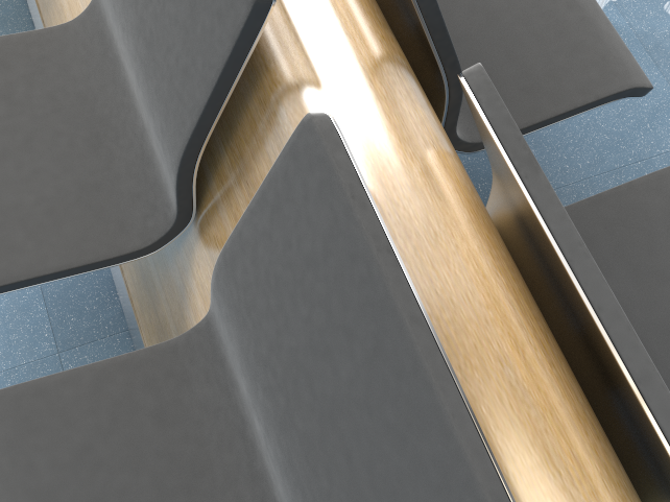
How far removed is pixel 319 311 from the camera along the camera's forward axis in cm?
102

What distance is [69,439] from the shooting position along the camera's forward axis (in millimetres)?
1312

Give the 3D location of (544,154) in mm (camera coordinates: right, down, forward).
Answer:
(462, -213, 2057)

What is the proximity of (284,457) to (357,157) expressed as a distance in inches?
14.8

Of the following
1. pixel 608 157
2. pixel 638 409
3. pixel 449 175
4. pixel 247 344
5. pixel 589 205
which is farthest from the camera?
pixel 608 157

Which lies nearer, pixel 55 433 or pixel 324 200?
pixel 324 200

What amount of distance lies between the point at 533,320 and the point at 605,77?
0.76m

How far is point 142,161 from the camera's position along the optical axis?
151 centimetres

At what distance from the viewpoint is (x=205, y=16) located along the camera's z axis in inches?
46.0

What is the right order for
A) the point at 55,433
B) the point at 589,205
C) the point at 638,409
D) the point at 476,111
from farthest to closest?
the point at 589,205 > the point at 55,433 > the point at 476,111 > the point at 638,409

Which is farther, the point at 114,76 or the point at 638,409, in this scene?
the point at 114,76

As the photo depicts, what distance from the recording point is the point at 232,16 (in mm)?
1108

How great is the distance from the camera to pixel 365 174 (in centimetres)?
109

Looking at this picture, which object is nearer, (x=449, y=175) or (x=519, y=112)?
(x=449, y=175)

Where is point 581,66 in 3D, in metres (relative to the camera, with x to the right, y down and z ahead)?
(0.44, -0.33, 1.66)

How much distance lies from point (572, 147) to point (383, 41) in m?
0.99

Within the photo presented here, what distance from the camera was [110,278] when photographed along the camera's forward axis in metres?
1.86

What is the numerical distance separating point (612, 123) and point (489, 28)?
0.54 meters

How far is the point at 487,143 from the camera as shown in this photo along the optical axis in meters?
1.12

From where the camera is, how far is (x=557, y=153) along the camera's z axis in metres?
2.06

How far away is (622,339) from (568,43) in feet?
3.00

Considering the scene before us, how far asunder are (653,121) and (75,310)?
1335mm

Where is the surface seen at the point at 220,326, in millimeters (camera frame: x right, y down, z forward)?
(-161, 106, 1304)
